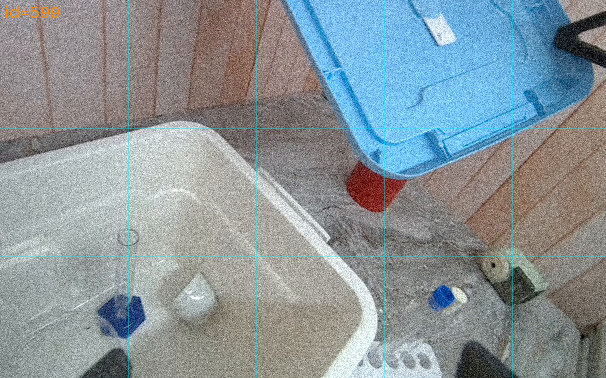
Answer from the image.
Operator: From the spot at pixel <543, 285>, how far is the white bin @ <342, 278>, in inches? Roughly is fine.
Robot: The distance is about 19 inches.
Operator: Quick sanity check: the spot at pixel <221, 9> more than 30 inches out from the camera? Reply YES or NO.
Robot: NO
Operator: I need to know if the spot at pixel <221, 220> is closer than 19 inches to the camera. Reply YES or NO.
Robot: YES
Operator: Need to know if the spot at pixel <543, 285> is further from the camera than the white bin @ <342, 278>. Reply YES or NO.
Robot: YES
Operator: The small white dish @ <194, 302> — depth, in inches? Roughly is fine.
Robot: 14 inches, roughly.
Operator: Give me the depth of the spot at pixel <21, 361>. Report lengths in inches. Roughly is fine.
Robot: That's 11 inches.
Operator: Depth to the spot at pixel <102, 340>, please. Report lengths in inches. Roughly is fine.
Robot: That's 12 inches.
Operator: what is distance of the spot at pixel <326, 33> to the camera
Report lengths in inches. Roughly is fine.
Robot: It's about 10 inches away.
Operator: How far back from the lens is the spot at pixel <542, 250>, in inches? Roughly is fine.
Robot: Close to 27 inches.
